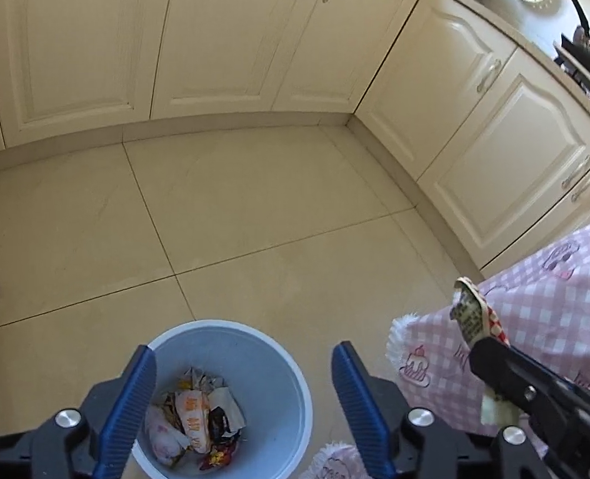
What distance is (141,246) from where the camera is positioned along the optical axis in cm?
74.5

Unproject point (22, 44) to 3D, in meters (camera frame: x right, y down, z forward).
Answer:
(-0.568, -0.453, 0.477)

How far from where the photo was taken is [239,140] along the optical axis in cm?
111.0

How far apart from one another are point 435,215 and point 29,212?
1310 mm

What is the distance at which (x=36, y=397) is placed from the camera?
0.457m

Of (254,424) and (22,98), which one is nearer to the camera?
(254,424)

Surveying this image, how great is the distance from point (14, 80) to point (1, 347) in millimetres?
610

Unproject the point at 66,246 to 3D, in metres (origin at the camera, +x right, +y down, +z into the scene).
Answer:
(-0.523, 0.009, 0.661)

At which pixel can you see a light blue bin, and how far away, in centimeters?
(278,392), 46.9 centimeters

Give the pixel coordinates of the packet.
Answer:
[475, 314]

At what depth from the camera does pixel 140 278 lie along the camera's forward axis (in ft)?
2.294

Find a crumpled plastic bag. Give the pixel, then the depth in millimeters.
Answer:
(164, 434), 483 millimeters

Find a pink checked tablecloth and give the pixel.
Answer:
[573, 309]

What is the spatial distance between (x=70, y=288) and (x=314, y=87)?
1013 mm

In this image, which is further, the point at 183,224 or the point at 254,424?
the point at 183,224

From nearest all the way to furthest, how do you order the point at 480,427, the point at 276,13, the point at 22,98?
the point at 480,427 → the point at 22,98 → the point at 276,13

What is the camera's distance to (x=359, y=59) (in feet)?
3.713

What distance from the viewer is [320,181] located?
1146mm

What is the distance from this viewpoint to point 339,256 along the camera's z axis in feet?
3.199

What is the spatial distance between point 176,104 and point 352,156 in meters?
0.710

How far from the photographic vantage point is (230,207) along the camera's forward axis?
36.29 inches
